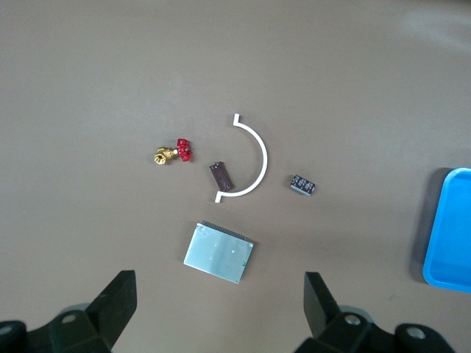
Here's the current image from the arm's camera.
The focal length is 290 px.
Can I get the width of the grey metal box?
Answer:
128 millimetres
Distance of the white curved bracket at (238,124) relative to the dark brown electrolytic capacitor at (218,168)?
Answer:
105 millimetres
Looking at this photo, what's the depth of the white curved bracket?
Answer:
613 millimetres
